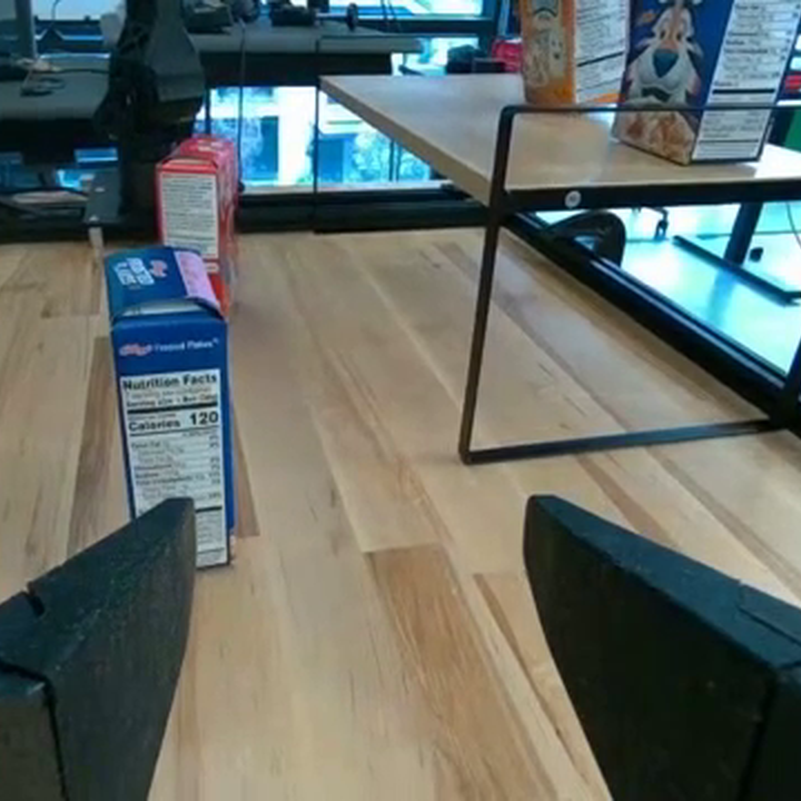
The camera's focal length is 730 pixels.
(1) If only the right half of the picture were kept, would the part of the orange box @ (194, 170) be cropped out?
Solution: Yes.
(2) Which way, right or left, is the wrong direction to pan the camera to centre the blue cereal box @ (165, 314)?
Solution: Right.
